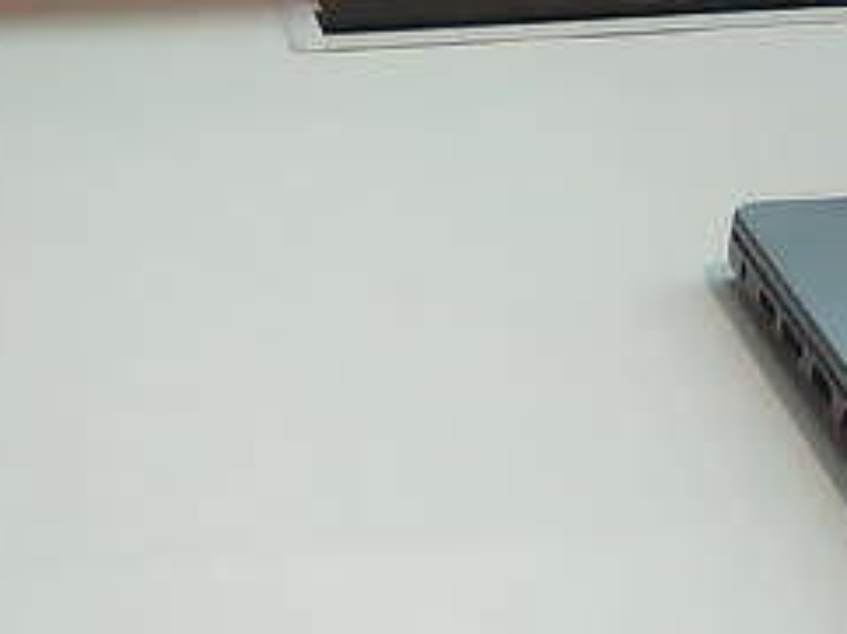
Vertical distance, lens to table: 22.4 cm.
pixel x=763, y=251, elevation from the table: 2.1 cm.
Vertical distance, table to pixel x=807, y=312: 2.1 cm.
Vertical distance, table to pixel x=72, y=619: 0.0 cm.
